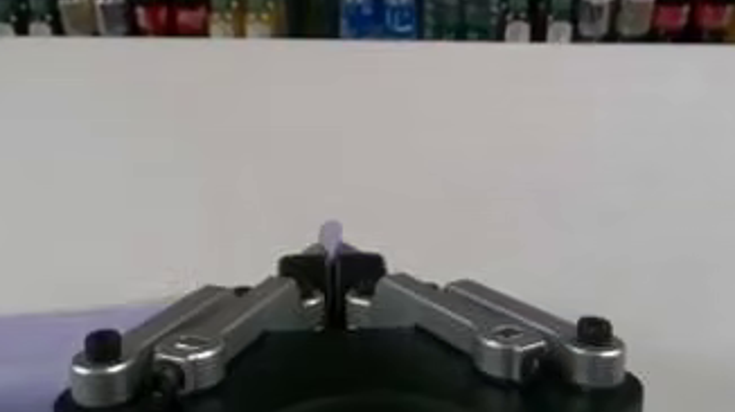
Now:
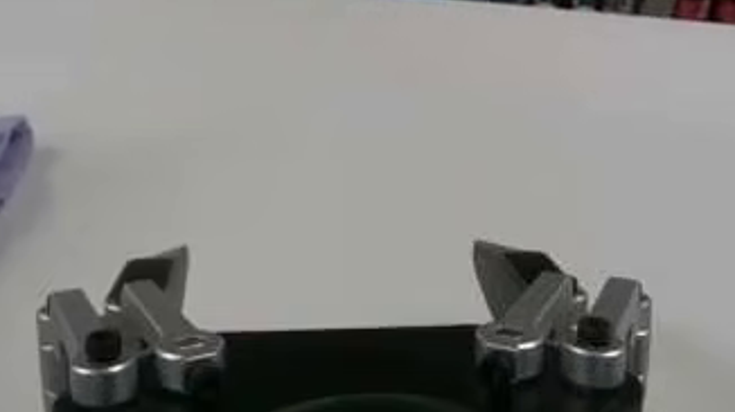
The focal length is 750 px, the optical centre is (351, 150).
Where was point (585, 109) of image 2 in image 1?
[559, 160]
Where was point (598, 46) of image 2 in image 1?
[570, 81]
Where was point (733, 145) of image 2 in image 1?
[734, 190]
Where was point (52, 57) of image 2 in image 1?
out of view
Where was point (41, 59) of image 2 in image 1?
out of view
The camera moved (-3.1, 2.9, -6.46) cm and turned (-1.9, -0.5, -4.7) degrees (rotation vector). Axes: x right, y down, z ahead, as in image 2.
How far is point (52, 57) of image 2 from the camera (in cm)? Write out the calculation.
Match in image 1: out of view, so can't triangulate
Depth ≈ 52.6 cm
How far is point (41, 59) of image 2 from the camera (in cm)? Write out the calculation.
Match in image 1: out of view, so can't triangulate
Depth ≈ 52.2 cm
